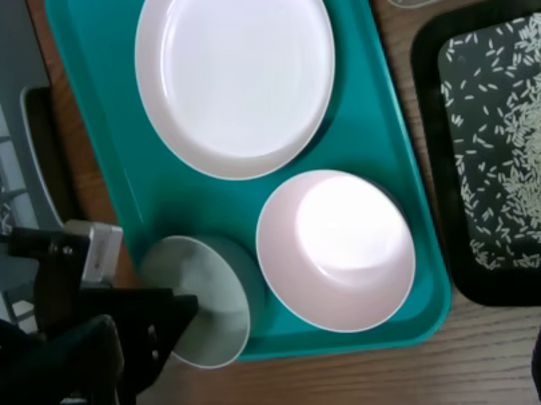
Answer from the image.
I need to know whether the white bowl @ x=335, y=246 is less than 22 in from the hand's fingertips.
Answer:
Yes
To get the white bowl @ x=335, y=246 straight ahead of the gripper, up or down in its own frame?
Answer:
Down
